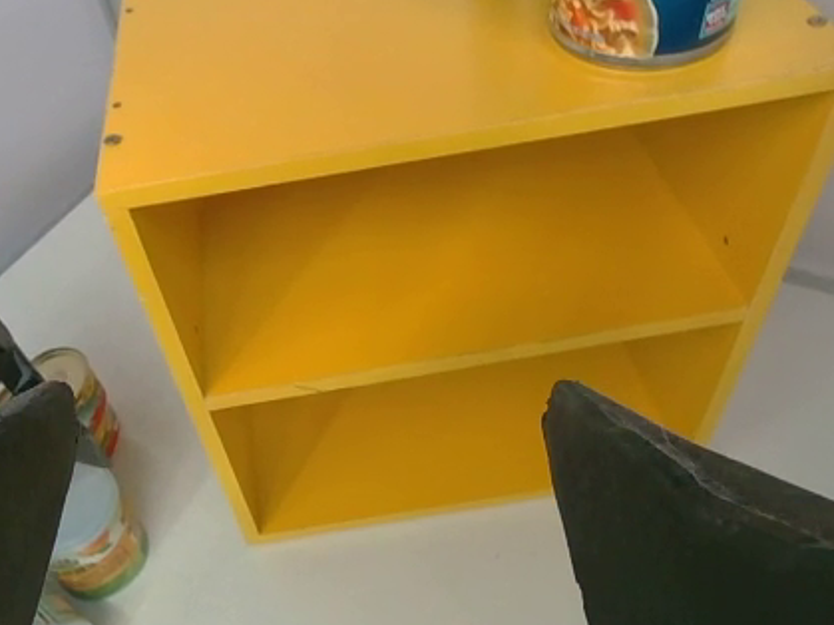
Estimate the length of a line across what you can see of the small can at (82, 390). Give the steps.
True size ≈ 9.4 cm
Endpoints: (50, 351), (118, 434)
Apparent size = √((118 - 50)² + (434 - 351)²) = 107 px
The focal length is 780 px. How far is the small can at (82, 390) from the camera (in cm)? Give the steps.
Depth = focal length × true size / apparent size = 780 × 9.4 / 107 = 68.5 cm
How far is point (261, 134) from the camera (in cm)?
35.5
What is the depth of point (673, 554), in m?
0.097
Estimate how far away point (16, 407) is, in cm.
12.5
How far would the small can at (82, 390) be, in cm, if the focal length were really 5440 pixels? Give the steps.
Depth = focal length × true size / apparent size = 5440 × 9.4 / 107 = 477.9 cm
